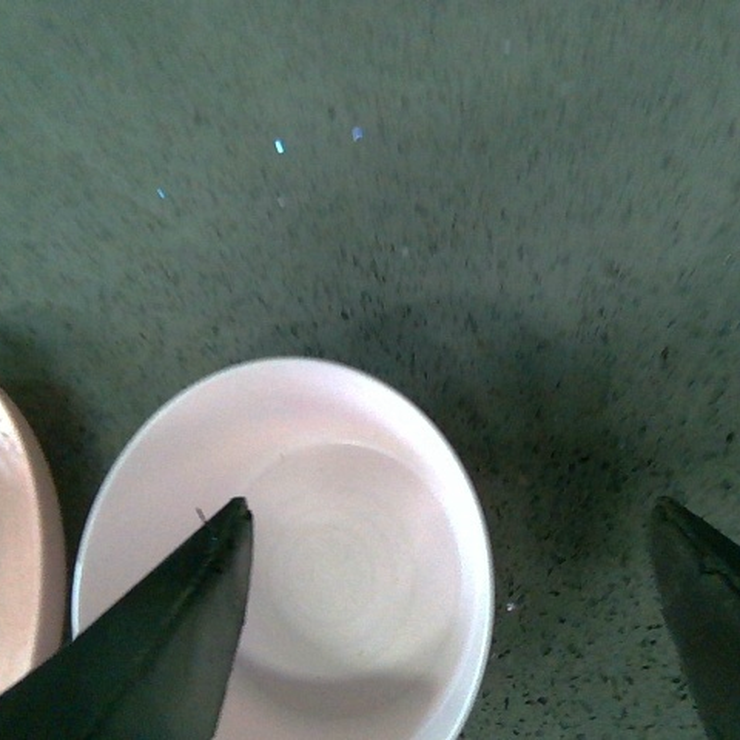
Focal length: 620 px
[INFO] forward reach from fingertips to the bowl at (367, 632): 4.7cm
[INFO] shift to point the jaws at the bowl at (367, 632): Left by 1.7cm and down by 9.1cm
